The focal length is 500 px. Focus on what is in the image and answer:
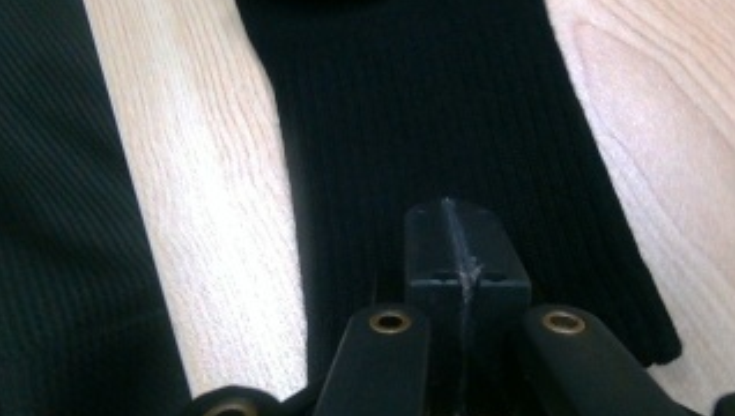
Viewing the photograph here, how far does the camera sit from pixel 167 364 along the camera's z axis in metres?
0.124

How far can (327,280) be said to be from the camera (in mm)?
96

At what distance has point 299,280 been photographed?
0.111m

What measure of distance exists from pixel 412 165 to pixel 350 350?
4.6 centimetres

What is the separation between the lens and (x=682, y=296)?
0.334 feet

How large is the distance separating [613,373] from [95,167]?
0.138 m

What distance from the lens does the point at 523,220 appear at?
3.67 inches

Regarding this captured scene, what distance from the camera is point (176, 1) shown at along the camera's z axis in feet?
0.518

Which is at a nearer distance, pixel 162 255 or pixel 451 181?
pixel 451 181

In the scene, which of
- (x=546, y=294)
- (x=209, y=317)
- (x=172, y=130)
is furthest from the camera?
(x=172, y=130)

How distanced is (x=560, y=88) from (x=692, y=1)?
0.045 metres

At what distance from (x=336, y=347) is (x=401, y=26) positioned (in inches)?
3.20

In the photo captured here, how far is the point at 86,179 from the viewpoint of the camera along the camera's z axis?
0.142m

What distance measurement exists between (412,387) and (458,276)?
0.85 inches

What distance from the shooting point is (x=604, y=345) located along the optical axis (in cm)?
6.5

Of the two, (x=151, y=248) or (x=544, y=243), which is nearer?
(x=544, y=243)

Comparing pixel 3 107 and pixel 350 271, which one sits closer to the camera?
pixel 350 271

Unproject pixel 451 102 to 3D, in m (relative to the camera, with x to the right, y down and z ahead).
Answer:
(0.019, -0.023, 0.110)

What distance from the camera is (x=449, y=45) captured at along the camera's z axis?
12.2 centimetres

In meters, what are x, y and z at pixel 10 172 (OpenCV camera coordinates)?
(-0.099, -0.010, 0.145)

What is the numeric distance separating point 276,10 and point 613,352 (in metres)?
0.131

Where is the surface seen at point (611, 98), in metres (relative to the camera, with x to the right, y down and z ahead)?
(0.061, -0.027, 0.122)

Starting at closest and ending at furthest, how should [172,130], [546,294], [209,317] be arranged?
[546,294] < [209,317] < [172,130]
